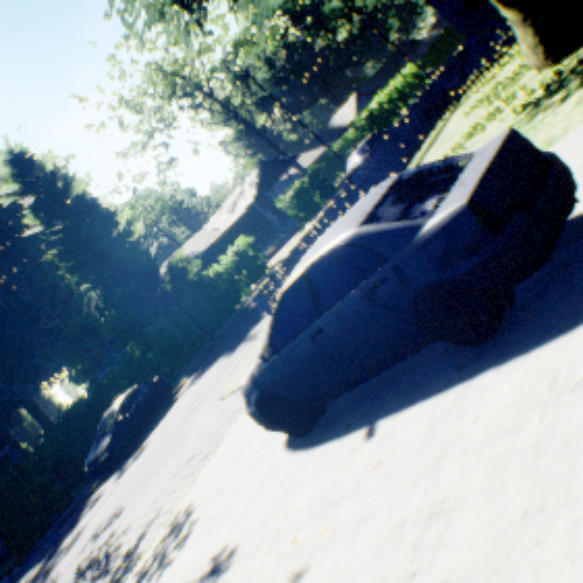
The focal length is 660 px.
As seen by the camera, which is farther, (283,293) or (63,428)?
(63,428)

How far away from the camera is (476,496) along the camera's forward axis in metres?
4.81

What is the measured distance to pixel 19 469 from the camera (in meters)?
25.8

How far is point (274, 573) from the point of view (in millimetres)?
6266

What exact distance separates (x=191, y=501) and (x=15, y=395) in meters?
60.7

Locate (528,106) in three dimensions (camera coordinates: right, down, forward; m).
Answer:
(4.65, -3.85, 14.73)

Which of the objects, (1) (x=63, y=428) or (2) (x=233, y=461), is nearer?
(2) (x=233, y=461)

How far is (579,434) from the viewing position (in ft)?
14.8

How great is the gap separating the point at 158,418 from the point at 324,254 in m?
20.7

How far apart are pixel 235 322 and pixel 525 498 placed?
28.9m

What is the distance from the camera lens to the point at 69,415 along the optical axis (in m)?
28.4

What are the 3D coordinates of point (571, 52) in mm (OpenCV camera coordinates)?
(5827, -5222, 15638)

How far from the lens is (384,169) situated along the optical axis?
76.3 feet

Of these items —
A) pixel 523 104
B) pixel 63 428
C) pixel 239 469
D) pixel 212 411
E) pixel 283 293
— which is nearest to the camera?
pixel 283 293

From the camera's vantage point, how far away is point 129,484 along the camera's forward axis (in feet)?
58.8

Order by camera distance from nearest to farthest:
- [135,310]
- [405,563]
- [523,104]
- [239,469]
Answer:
[405,563] → [239,469] → [523,104] → [135,310]

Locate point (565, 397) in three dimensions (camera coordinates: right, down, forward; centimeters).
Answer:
(173, 68, 496)

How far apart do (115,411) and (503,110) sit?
1670 cm

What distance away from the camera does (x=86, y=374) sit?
69.3 meters

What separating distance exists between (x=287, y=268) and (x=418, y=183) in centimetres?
993

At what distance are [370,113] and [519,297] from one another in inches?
2351

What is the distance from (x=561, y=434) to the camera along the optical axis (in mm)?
4654

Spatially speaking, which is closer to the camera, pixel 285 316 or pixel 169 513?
pixel 285 316
